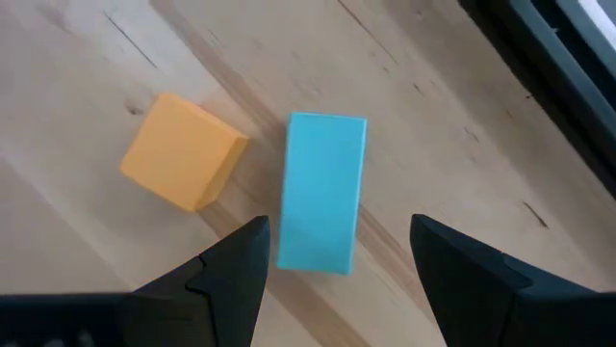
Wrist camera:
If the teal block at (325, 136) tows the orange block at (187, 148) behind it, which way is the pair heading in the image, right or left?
right
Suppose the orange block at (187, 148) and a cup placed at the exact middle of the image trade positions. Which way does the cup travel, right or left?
left
